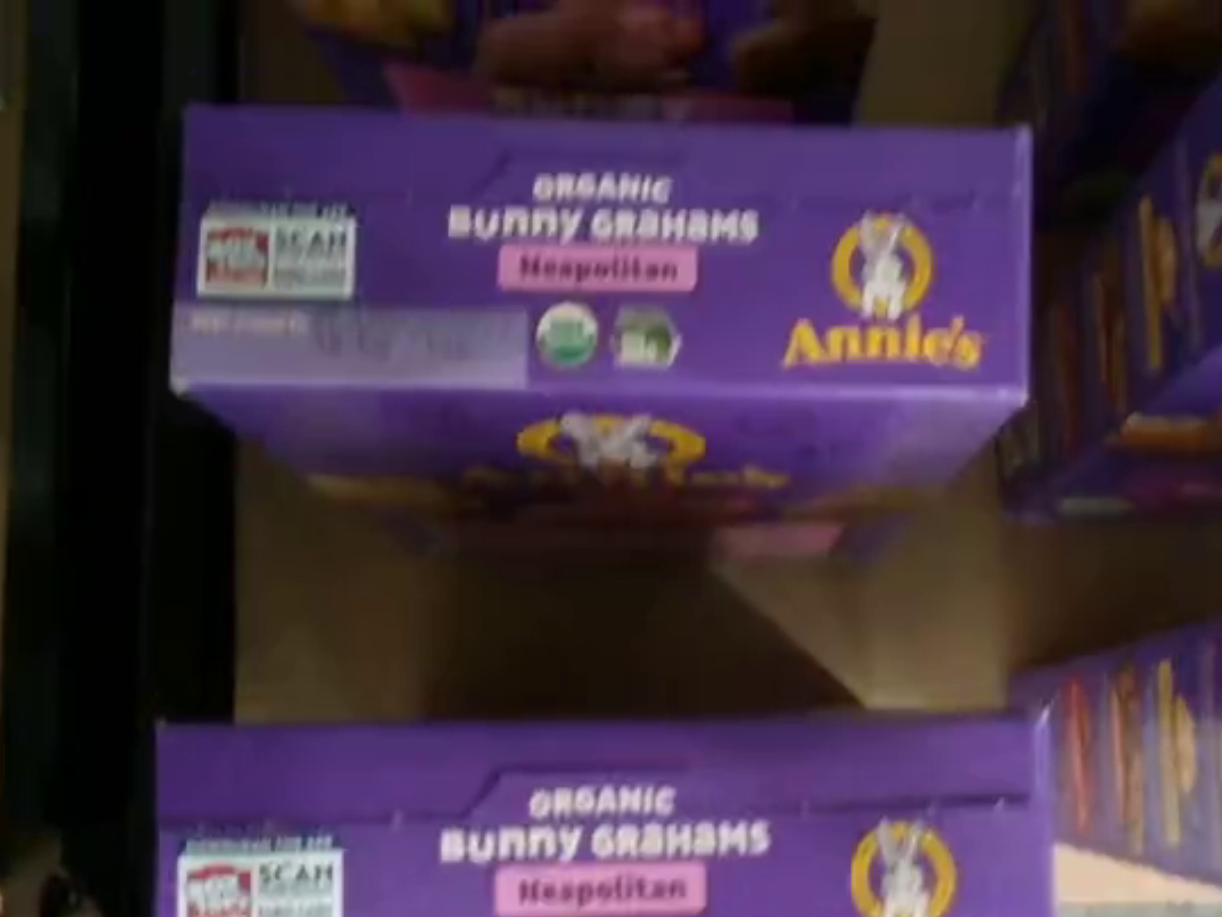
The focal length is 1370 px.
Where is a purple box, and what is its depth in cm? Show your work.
Pixel: (438, 874)
Opposite edges: (158, 882), (1050, 867)
Apparent size = sqrt((1050 - 158)^2 + (882 - 867)^2) = 892 px
True size: about 13.3 cm
Distance = focal length * true size / apparent size = 1370 * 13.3 / 892 = 20.4 cm
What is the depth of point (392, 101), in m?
0.368
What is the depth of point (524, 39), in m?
0.332
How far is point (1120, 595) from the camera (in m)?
0.412
